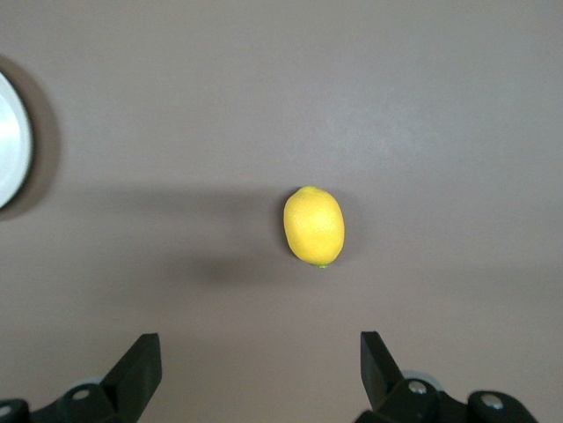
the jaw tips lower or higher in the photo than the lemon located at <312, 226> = lower
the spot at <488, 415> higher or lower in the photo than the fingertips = lower
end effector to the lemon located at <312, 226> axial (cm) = 18.6
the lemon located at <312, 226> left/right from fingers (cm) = right: 4.2
